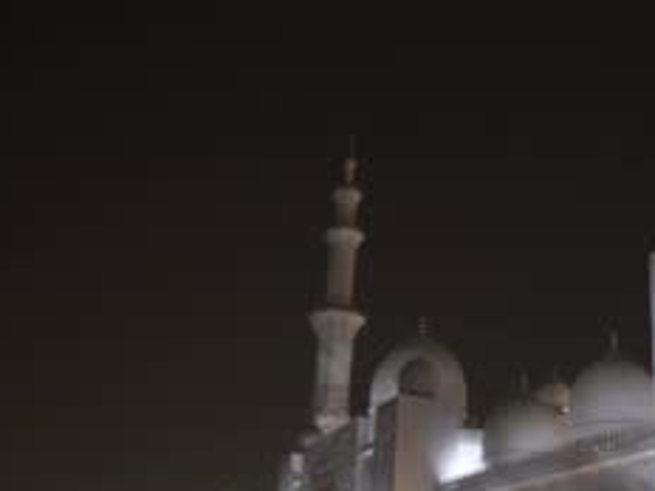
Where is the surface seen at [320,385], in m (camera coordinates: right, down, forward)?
(-0.18, 5.31, 38.38)

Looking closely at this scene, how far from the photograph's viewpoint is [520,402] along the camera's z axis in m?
30.6

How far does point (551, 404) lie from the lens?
32255mm

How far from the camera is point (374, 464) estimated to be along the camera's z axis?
102 feet

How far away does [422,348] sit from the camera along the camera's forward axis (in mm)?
35304

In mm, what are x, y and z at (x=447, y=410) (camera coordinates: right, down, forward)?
(3713, 5114, 30661)

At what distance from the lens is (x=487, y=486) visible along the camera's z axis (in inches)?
1064

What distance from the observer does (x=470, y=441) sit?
103 ft

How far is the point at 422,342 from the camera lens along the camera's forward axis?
35715 mm

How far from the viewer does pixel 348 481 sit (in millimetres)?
33068

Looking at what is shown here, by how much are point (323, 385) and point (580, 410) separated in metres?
12.8

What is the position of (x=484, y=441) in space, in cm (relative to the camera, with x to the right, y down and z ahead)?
(487, 612, 3068)

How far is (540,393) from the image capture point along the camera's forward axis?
3413cm
